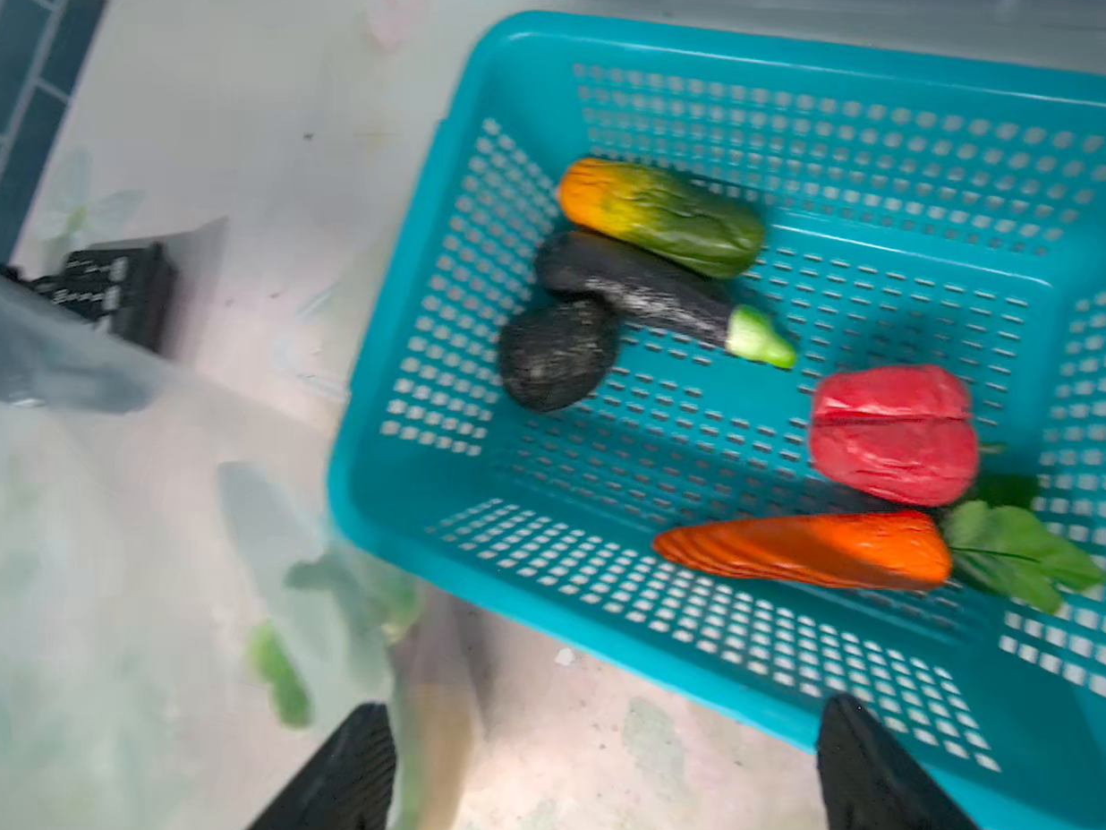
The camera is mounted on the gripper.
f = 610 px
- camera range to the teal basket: 23.0 cm.
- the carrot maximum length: 14.2 cm.
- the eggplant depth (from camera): 33.9 cm.
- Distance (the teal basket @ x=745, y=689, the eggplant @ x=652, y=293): 19.1 cm.
